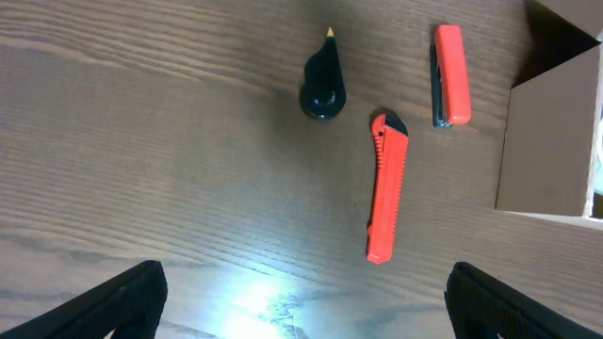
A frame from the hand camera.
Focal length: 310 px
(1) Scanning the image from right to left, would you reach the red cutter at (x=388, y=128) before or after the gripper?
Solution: before
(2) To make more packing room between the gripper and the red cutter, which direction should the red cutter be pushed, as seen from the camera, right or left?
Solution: right
